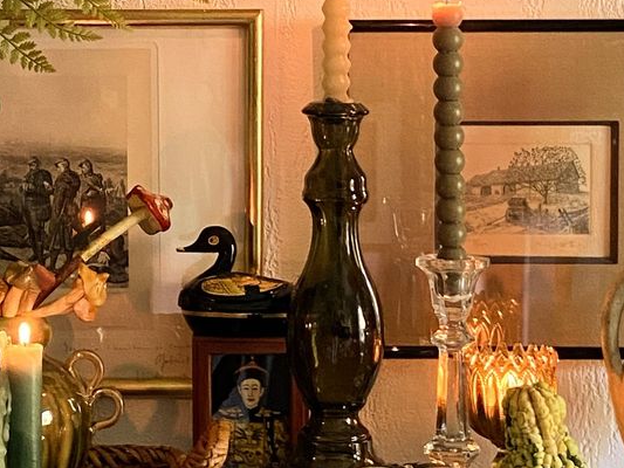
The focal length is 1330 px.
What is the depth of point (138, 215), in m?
1.054
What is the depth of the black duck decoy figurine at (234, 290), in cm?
108.5
